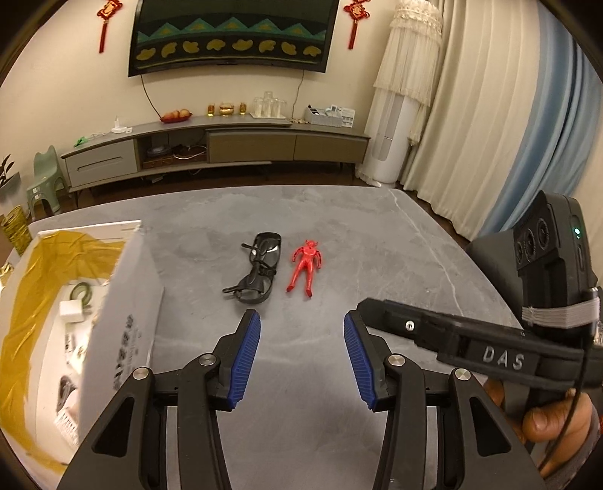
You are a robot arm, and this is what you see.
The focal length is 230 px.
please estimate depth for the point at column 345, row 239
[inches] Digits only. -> 18.0
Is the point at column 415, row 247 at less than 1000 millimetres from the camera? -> yes
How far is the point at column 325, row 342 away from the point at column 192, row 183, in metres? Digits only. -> 1.545
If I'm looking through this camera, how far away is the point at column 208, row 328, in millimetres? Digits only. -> 275
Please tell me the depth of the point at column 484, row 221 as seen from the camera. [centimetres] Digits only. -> 127.2
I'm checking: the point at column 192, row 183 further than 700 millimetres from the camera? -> yes
